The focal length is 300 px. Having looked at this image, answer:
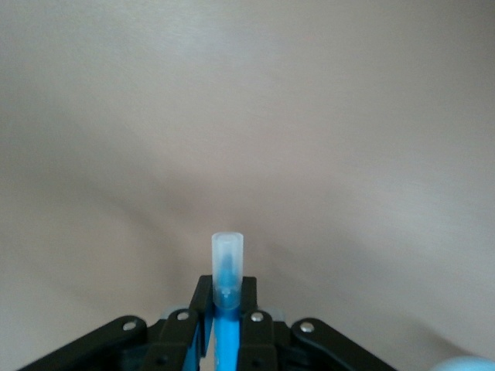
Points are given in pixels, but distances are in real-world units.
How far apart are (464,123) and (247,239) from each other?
7.25 inches

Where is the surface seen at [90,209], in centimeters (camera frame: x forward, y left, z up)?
(23.5, 12.6, -1.8)

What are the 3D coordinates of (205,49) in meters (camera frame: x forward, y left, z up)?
(0.212, 0.031, 0.098)

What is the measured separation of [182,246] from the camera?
0.239 meters

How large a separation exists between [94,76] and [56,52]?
0.031 m

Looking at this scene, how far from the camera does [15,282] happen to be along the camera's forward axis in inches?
9.77

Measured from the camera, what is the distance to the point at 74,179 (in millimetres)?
231

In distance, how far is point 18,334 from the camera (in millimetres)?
257

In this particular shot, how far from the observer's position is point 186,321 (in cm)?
11.5

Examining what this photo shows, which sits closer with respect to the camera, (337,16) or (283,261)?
(337,16)

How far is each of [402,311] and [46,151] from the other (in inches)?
12.25

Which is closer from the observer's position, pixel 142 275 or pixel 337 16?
pixel 337 16

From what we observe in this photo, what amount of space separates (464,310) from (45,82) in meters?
0.374

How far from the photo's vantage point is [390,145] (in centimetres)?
22.1

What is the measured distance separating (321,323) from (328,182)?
133 millimetres

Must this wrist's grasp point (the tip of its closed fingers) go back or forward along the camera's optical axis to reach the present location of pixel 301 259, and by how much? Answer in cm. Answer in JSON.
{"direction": "forward", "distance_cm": 7.5}

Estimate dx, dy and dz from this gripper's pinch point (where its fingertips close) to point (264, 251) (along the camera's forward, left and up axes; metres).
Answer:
(0.075, -0.023, 0.008)

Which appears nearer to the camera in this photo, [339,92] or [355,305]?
[339,92]

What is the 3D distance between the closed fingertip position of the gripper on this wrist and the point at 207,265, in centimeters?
8.1

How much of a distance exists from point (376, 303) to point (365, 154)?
123 millimetres

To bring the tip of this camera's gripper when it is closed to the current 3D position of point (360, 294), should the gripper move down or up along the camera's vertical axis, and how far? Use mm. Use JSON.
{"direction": "down", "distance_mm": 28}

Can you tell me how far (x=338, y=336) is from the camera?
4.11 inches

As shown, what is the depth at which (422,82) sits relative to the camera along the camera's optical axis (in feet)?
0.699

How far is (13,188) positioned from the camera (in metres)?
0.234

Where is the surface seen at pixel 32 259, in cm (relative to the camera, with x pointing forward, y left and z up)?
(24.4, 17.8, -6.0)
